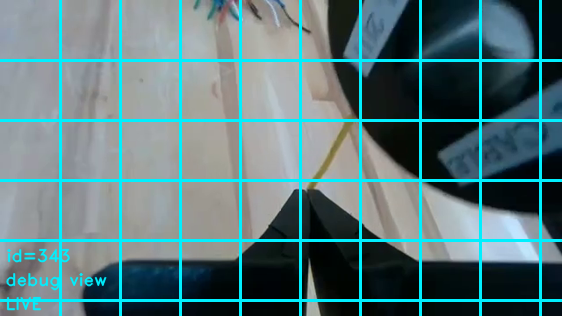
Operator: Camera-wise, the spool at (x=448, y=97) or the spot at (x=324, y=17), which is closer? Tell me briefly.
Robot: The spool at (x=448, y=97) is closer to the camera.
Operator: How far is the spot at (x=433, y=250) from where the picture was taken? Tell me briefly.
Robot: Depth: 24.1 centimetres.
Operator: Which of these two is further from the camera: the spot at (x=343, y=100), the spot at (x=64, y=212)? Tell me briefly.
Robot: The farther one is the spot at (x=343, y=100).
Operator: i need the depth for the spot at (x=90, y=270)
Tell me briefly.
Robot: It's roughly 16.5 centimetres from the lens.
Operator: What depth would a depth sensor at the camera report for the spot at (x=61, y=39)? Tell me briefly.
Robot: About 22.9 centimetres from the camera.
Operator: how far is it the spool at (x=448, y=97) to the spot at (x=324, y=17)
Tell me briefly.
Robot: About 32.7 centimetres, straight-line.
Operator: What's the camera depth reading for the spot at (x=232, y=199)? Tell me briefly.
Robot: Roughly 21.0 centimetres from the viewpoint.
